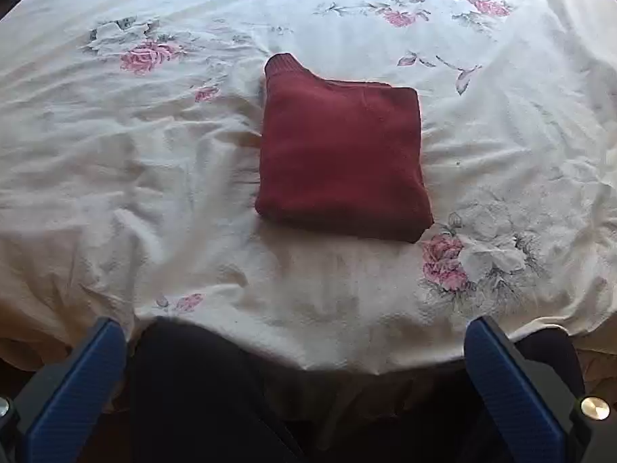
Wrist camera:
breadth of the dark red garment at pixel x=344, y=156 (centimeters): 22.9
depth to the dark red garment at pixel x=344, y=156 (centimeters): 55.0
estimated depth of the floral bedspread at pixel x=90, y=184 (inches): 21.4
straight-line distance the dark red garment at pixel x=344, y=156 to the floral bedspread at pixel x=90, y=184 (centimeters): 36.0
